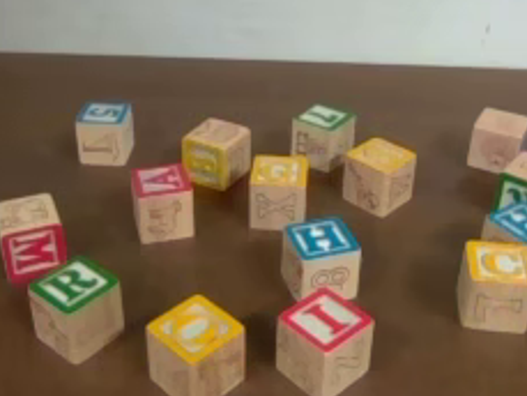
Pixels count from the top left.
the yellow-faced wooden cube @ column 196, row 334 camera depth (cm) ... 30.9
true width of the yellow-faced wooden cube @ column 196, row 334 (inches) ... 1.7
